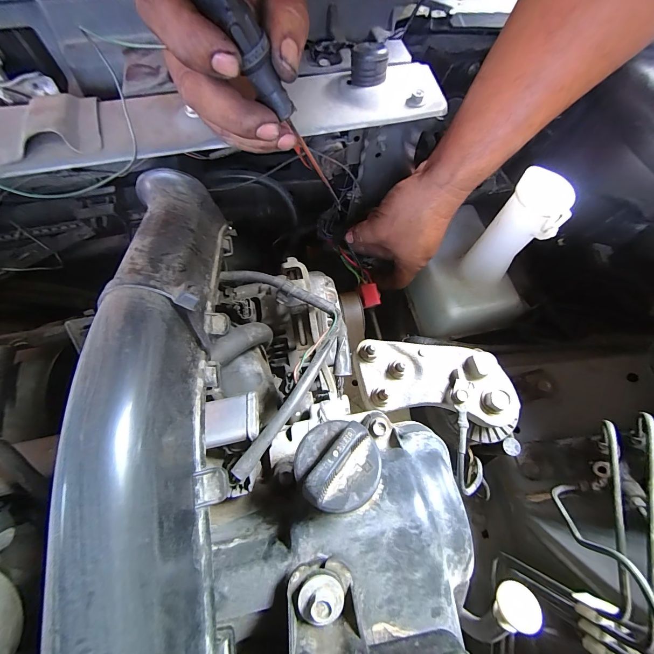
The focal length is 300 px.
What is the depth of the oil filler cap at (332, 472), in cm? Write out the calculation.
Opposite edges: (337, 420), (337, 514)
Physical size ~ 5.1 cm
Size in the image = 514 - 420 = 94 px
Distance = focal length * physical size / size in the image = 300 * 5.1 / 94 = 16.3 cm
